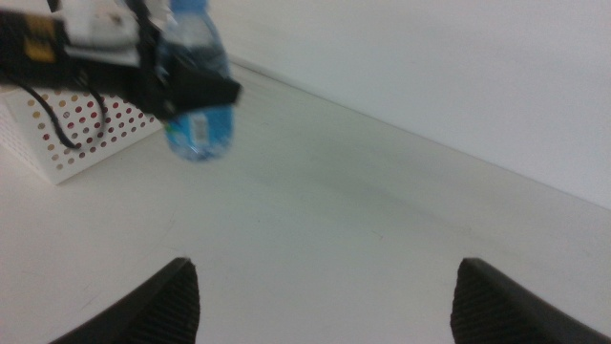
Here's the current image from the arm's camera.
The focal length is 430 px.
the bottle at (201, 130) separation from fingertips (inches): 10
